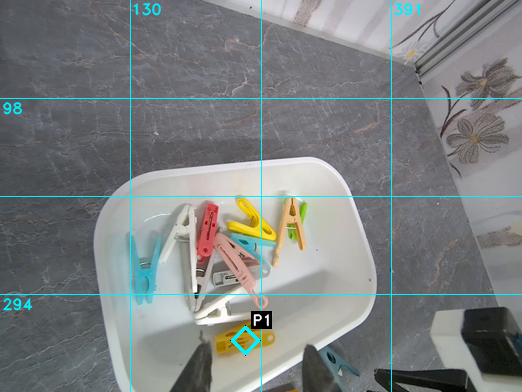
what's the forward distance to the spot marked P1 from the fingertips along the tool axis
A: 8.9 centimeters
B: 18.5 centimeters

A: 8.9 centimeters

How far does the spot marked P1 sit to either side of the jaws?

left 0.8 centimeters

